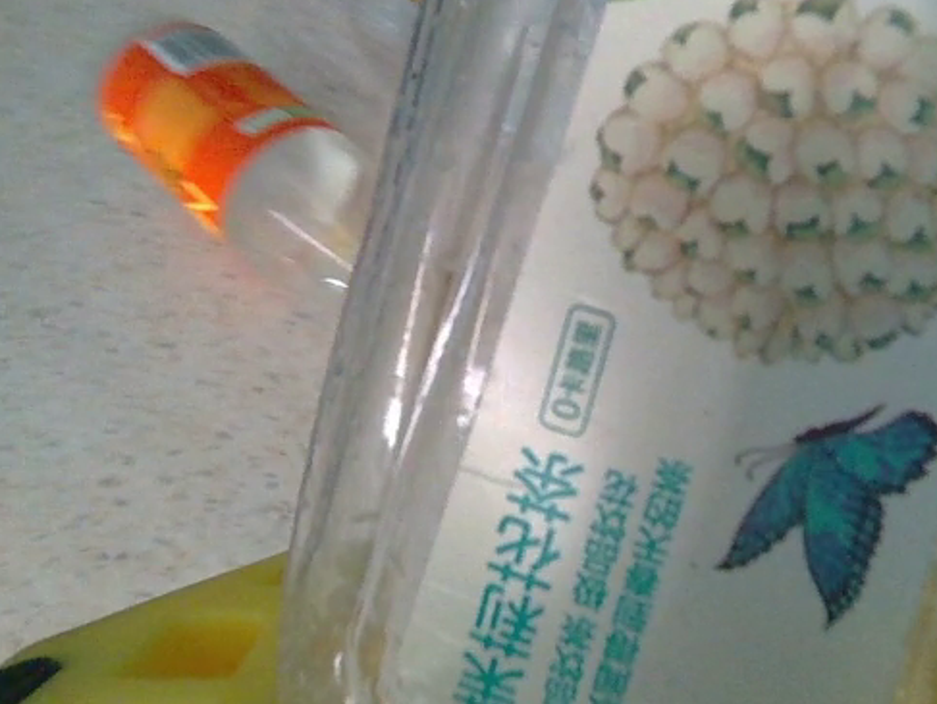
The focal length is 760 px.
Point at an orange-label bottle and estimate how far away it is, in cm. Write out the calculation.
Pixel: (187, 103)
Endpoints: (146, 167), (251, 62)
Span in pixels = √((251 - 146)² + (167 - 62)²) = 148 px
Physical span ≈ 5.3 cm
Depth = focal length × physical span / span in pixels = 760 × 5.3 / 148 = 27.2 cm
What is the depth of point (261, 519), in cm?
25.9
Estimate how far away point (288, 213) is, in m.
0.254
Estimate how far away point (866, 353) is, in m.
0.046
